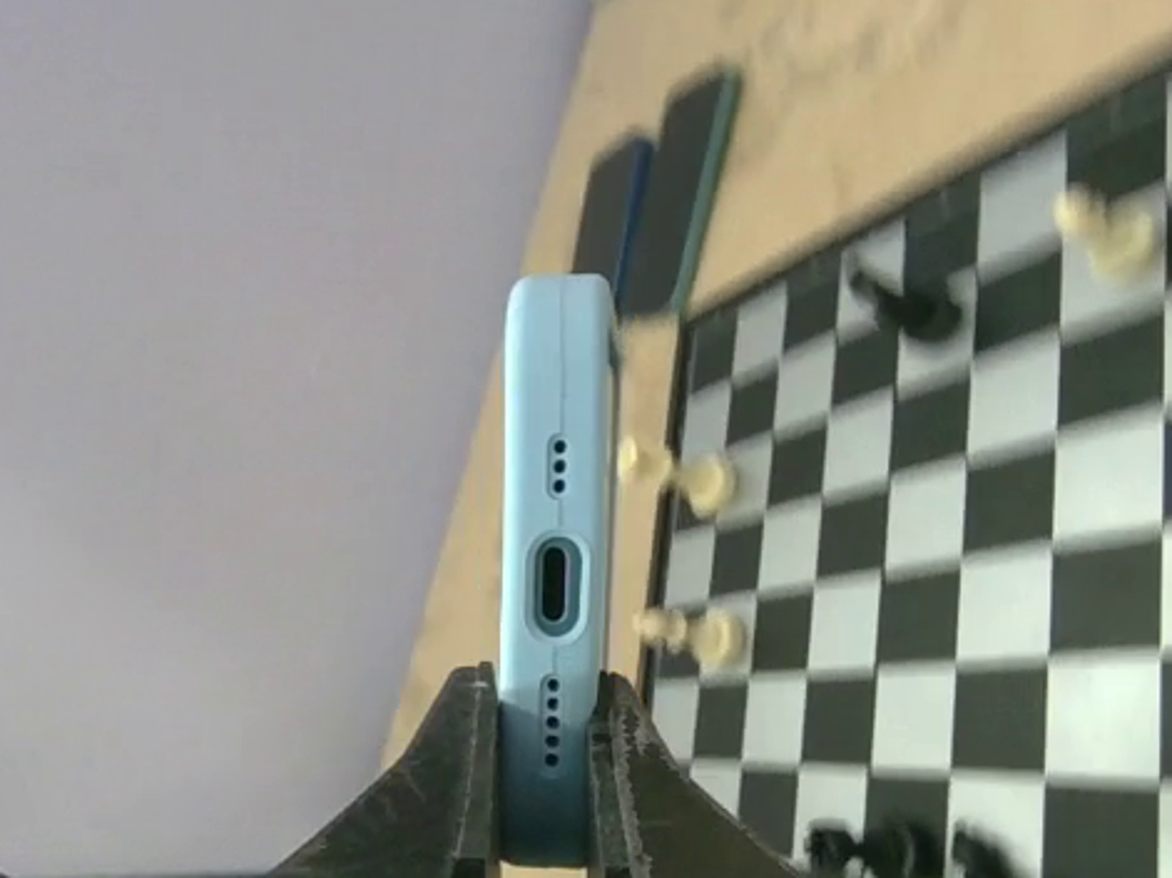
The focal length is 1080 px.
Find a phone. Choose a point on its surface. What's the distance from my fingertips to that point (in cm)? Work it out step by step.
Where the fingertips would meet: pixel (545, 756), depth ≈ 14.8 cm
Phone: pixel (558, 319), depth ≈ 12.5 cm
Ahead = object depth − fingertip depth = 12.5 − 14.8 = -2.3 cm
Right of the fingertips ≈ 0.2 cm
Down from the fingertips ≈ -5.4 cm
Total distance = √(ahead² + right² + down²) = √((-2.3)² + 0.2² + (-5.4)²) = 5.9 cm
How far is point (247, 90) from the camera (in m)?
0.789
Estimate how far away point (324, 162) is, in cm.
82.0
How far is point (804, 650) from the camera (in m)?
0.420
